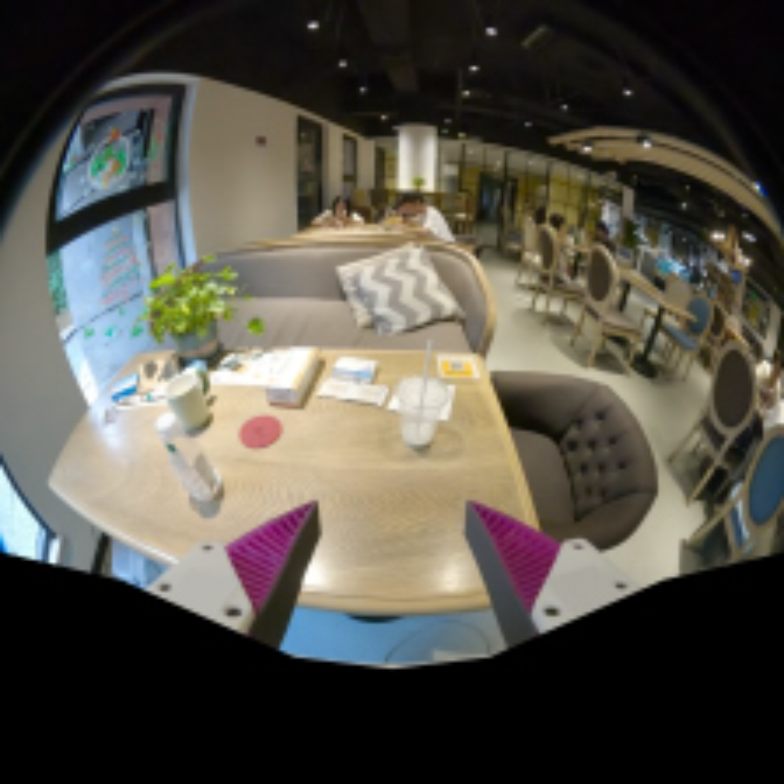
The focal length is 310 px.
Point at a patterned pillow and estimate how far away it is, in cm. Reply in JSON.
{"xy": [397, 288], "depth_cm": 133.9}
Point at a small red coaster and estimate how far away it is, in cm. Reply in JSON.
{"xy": [260, 432], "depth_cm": 55.7}
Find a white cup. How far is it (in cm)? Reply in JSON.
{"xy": [421, 414], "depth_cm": 50.3}
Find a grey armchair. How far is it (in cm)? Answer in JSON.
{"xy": [582, 449], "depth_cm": 77.9}
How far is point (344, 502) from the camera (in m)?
0.448
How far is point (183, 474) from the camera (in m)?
0.378
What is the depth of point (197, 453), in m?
0.391
